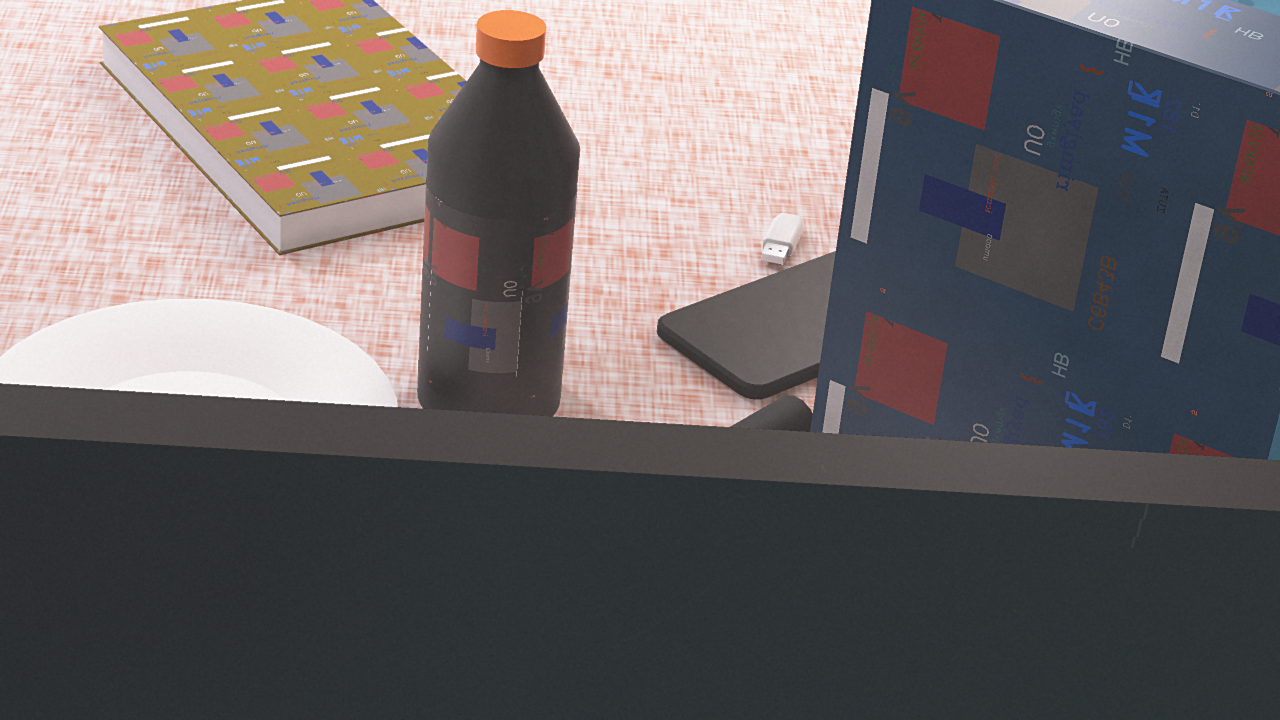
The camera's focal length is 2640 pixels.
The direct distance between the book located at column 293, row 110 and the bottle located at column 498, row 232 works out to 30 cm.
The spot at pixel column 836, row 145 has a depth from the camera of 148 cm.
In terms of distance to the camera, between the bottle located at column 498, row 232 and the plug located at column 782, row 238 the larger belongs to the plug.
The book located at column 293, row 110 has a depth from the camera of 141 cm.
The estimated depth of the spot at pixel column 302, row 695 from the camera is 61 cm.
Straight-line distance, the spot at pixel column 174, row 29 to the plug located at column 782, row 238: 37 cm.
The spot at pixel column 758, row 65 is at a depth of 155 cm.
